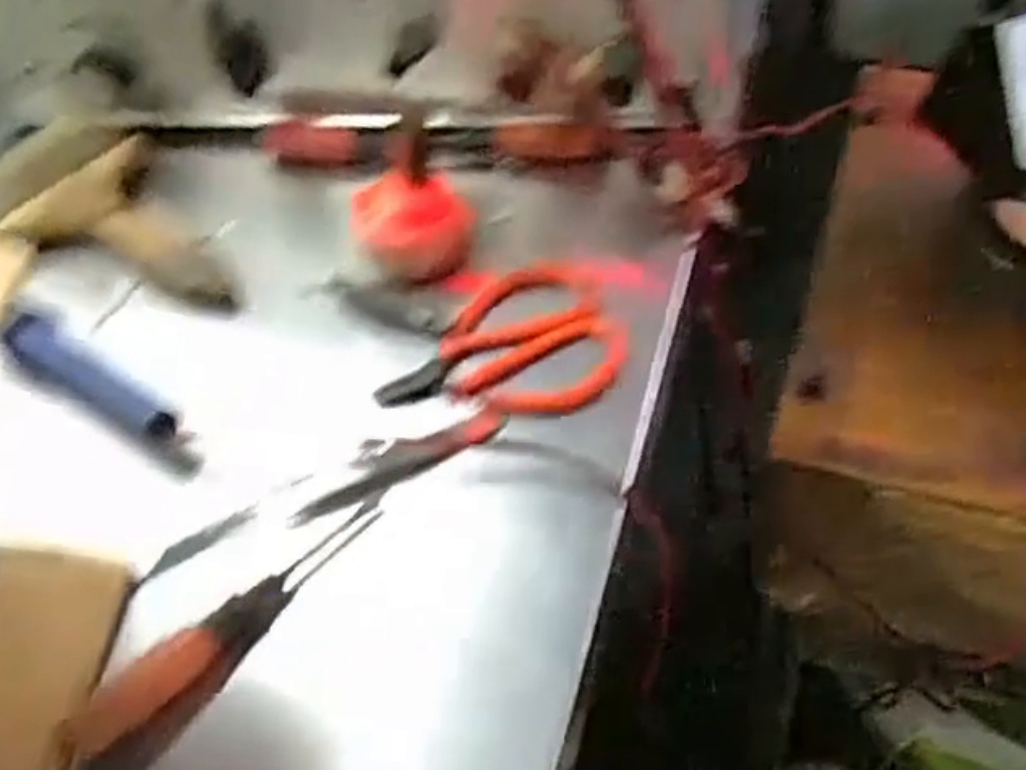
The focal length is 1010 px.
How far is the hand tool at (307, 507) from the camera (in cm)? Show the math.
Opposite edges: (135, 582), (489, 411)
True size across the view ≈ 15.9 cm
Apparent size = √((489 − 135)² + (582 − 411)²) = 393 px
Depth = focal length × true size / apparent size = 1010 × 15.9 / 393 = 40.9 cm
